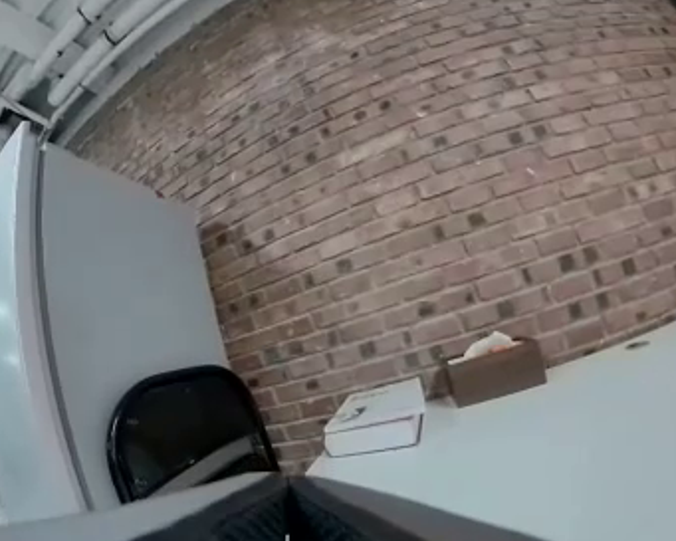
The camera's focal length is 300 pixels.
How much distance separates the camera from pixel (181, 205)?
Pixel (181, 205) sits about 87.6 cm away.

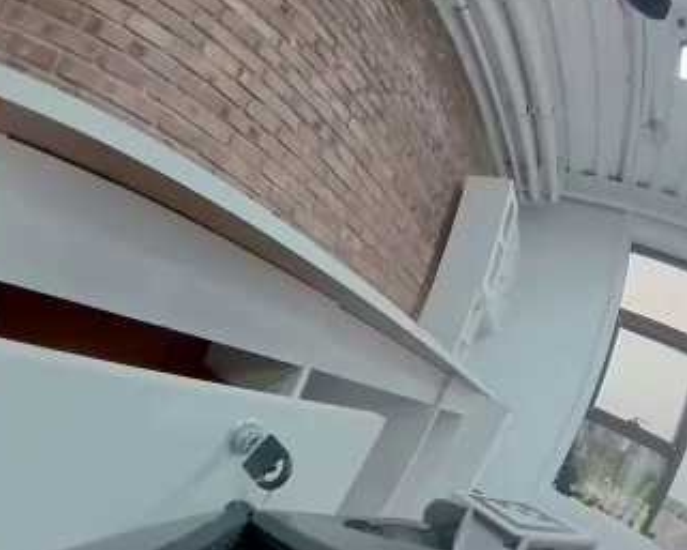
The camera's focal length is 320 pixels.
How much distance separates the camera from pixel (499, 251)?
Pixel (499, 251) sits about 193.2 cm away.

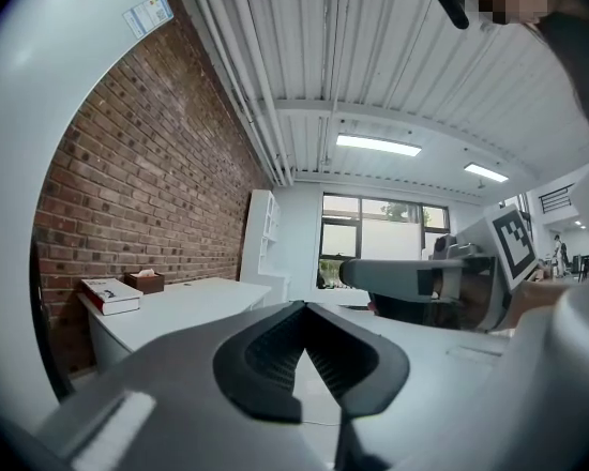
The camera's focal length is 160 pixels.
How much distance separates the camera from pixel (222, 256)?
Pixel (222, 256) sits about 177.2 cm away.

